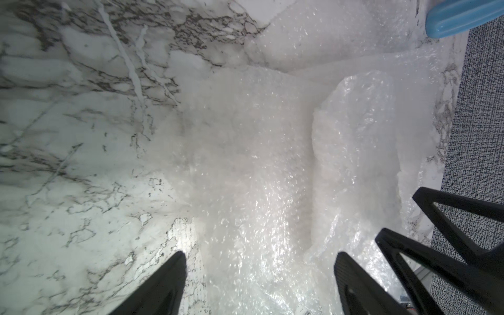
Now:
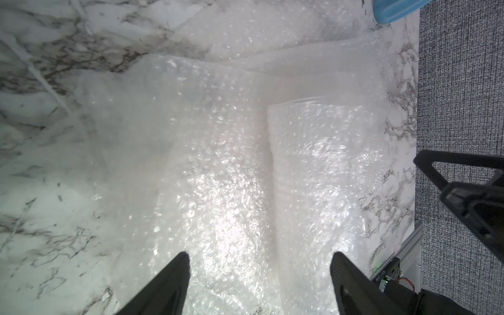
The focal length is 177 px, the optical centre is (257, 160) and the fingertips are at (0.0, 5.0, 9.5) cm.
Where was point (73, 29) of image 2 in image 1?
out of view
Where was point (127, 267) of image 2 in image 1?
[151, 235]
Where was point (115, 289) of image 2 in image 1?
[139, 255]
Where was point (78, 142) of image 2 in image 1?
[130, 95]
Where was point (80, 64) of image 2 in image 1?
[146, 15]
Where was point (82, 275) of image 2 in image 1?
[111, 233]
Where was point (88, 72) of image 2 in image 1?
[151, 25]
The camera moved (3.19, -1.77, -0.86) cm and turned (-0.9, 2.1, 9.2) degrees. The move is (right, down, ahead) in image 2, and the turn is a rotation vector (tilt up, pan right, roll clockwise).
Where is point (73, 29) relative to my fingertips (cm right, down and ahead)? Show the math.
Match in image 1: out of view, so can't triangulate
Estimated depth ≈ 12.6 cm
Right of the camera ≈ -13.2 cm
Down from the camera ≈ -8.8 cm
From the fingertips = (right, down, depth) - fingertips = (-13.2, -8.8, 12.6) - (0.0, 5.0, 9.5) = (-13.2, -13.8, 3.1) cm
Would the fingertips close on that exact spot? no
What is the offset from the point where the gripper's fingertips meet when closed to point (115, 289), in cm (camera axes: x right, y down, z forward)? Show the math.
Match in image 1: (139, 255)
Lens distortion: small
With the camera's turn undone = (139, 255) rotated by (0.9, -2.1, -9.2) degrees = (148, 272)
Disparity in x = 148 - 115 = 33 px
Pixels from centre = 148 - 257 = -109 px
Depth = (focal length · move right - pixels from centre · move ahead) / disparity = (177 · 3.19 - (-109) · (-0.86)) / 33 = (564.63 - 93.74) / 33 = 470.89 / 33 = 14.3 cm
Right of the camera ≈ -11.6 cm
Down from the camera ≈ 9.8 cm
From the fingertips = (right, down, depth) - fingertips = (-11.6, 9.8, 14.3) - (0.0, 5.0, 9.5) = (-11.6, 4.8, 4.8) cm
Would the fingertips close on that exact spot? no
